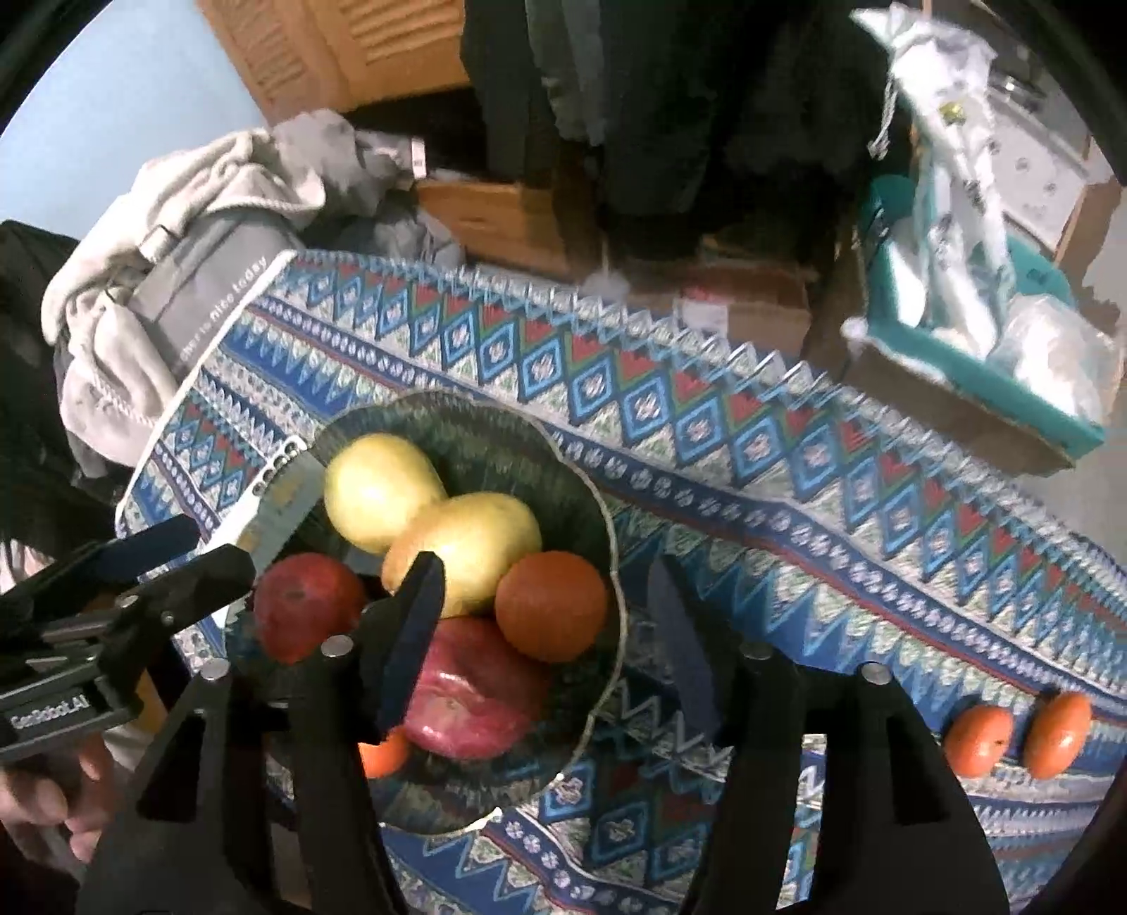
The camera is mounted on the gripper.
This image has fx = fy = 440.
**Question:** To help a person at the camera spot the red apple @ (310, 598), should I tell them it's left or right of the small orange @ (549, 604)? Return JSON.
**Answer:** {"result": "left"}

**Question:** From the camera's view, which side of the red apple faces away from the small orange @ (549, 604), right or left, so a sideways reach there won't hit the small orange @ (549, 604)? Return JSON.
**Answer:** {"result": "left"}

